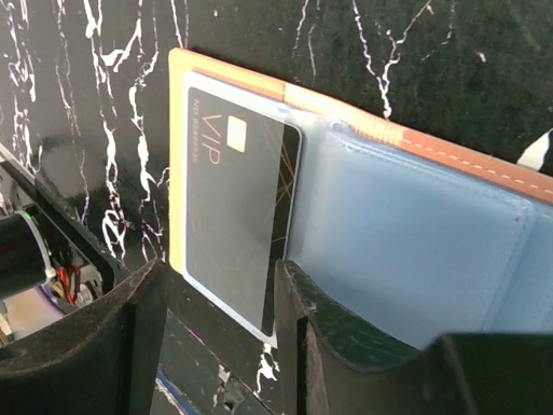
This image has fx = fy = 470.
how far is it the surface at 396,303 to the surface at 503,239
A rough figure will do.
About 36 millimetres, straight-line.
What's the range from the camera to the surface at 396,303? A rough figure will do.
It's 132 millimetres away.
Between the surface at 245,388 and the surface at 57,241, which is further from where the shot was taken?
The surface at 57,241 is further away.
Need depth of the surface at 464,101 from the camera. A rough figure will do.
Approximately 113 millimetres.
